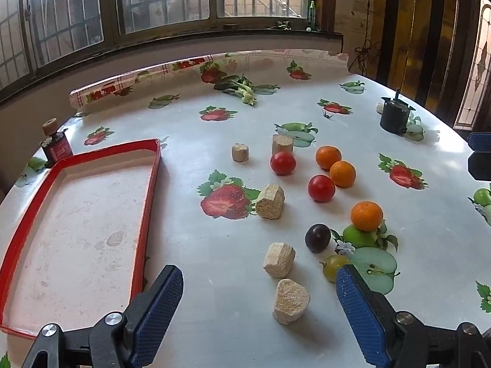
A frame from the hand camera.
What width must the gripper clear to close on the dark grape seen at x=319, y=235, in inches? 0.9
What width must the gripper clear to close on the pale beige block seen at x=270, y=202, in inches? 1.1
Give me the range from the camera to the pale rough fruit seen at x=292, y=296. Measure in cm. 17.5
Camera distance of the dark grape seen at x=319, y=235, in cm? 22.8
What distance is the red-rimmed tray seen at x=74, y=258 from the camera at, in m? 0.221
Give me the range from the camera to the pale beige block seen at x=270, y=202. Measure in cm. 25.9
